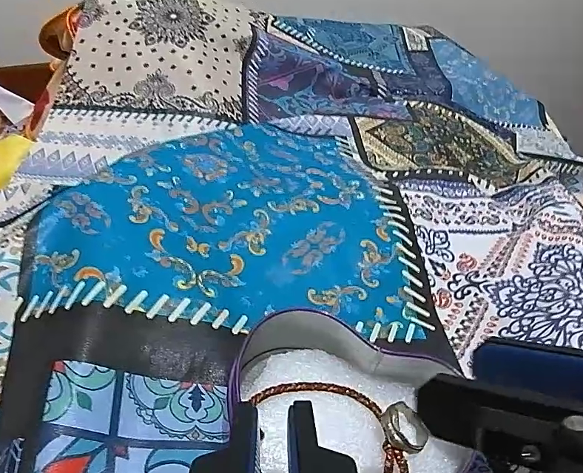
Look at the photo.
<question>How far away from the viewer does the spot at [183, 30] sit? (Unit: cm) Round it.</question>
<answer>51cm</answer>
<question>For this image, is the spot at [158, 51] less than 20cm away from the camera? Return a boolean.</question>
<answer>false</answer>
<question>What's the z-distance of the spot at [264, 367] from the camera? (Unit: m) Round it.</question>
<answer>0.18m</answer>
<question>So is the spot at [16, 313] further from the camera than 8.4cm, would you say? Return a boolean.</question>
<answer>true</answer>
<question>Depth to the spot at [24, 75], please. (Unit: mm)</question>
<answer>733mm</answer>
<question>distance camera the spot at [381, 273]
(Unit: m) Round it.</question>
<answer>0.26m</answer>
